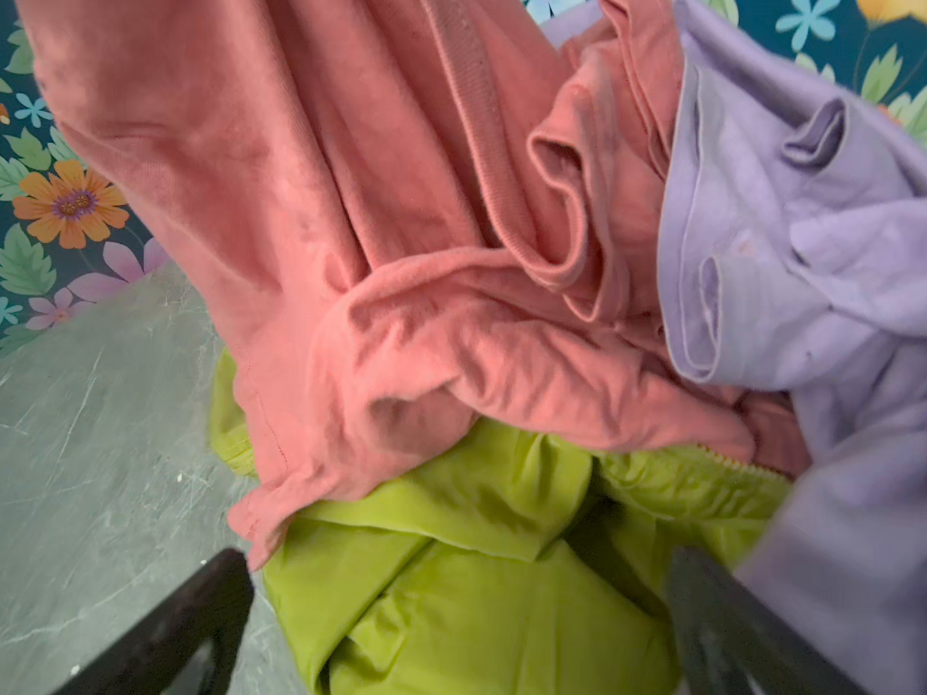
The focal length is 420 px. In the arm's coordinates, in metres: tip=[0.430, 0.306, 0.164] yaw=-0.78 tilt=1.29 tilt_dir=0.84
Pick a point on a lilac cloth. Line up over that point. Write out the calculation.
Lilac cloth: pixel (839, 278)
Spot straight below the gripper: (497, 667)
Offset right in the image ≈ 0.140 m
Offset up in the image ≈ 0.089 m
Image right, in the arm's axes = (cos(yaw), sin(yaw)) = (cos(-0.78), sin(-0.78)) = (0.711, -0.703)
Image up, in the arm's axes = (-sin(yaw), cos(yaw)) = (0.703, 0.711)
Move = offset right × image right + offset up × image up = 0.140 × (0.711, -0.703) + 0.089 × (0.703, 0.711) = (0.162, -0.035) m
Goal = tip + move = (0.430, 0.306) + (0.162, -0.035) = (0.592, 0.271) m
Distance to move = √(0.162² + (-0.035)²) = 0.166 m
Lined up before moving (within 0.02 m)? 0.166 ≥ 0.02, so no
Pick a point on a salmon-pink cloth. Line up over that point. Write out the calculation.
Salmon-pink cloth: pixel (392, 175)
Spot straight below the gripper: (497, 667)
Offset right in the image ≈ -0.018 m
Offset up in the image ≈ 0.123 m
Image right, in the arm's axes = (cos(yaw), sin(yaw)) = (cos(-0.78), sin(-0.78)) = (0.711, -0.703)
Image up, in the arm's axes = (-sin(yaw), cos(yaw)) = (0.703, 0.711)
Move = offset right × image right + offset up × image up = -0.018 × (0.711, -0.703) + 0.123 × (0.703, 0.711) = (0.074, 0.100) m
Goal = tip + move = (0.430, 0.306) + (0.074, 0.100) = (0.504, 0.406) m
Distance to move = √(0.074² + 0.100²) = 0.124 m
Lined up before moving (within 0.02 m)? 0.124 ≥ 0.02, so no
